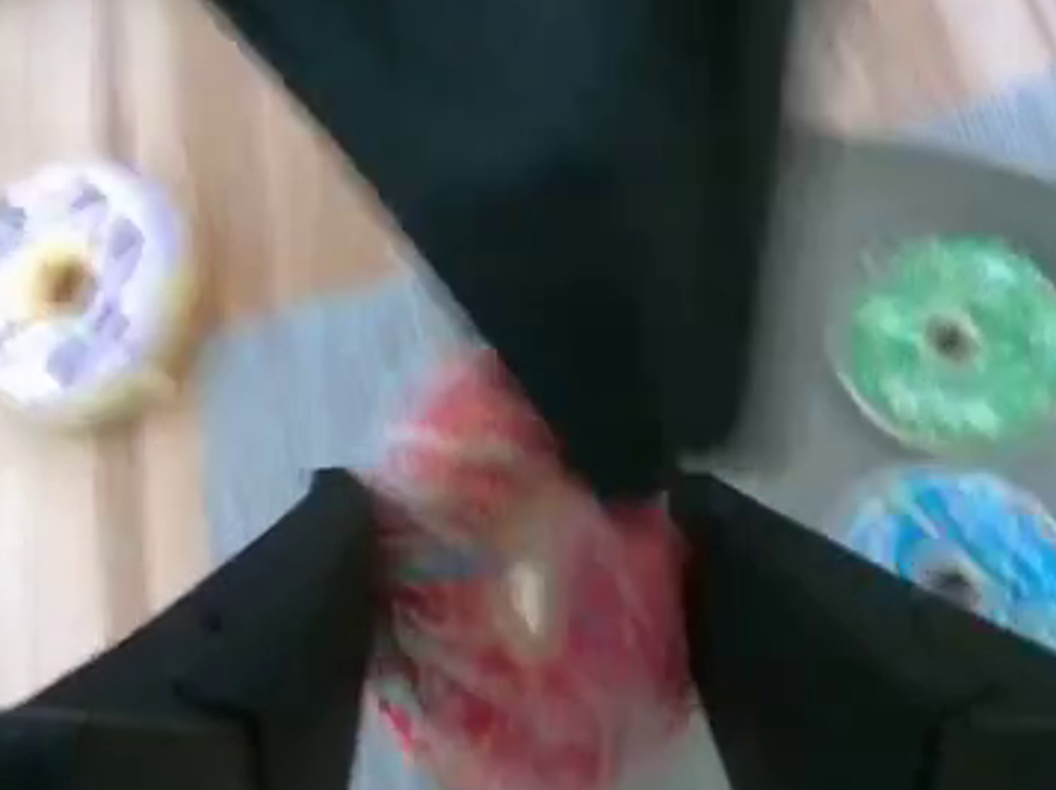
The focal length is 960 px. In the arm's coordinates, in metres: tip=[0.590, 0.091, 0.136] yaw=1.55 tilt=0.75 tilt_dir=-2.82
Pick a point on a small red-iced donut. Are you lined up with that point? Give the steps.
Small red-iced donut: pixel (513, 602)
Spot straight below the gripper: (521, 506)
Offset right in the image ≈ 0.002 m
Offset up in the image ≈ -0.012 m
Image right, in the arm's axes = (cos(yaw), sin(yaw)) = (cos(1.55), sin(1.55)) = (0.021, 1.000)
Image up, in the arm's axes = (-sin(yaw), cos(yaw)) = (-1.000, 0.021)
Move = offset right × image right + offset up × image up = 0.002 × (0.021, 1.000) + (-0.012) × (-1.000, 0.021) = (0.012, 0.002) m
Target = tip + move = (0.590, 0.091) + (0.012, 0.002) = (0.602, 0.093) m
Length of the move = √(0.012² + 0.002²) = 0.012 m
Lined up (within 0.02 m)? 0.012 < 0.02, so yes
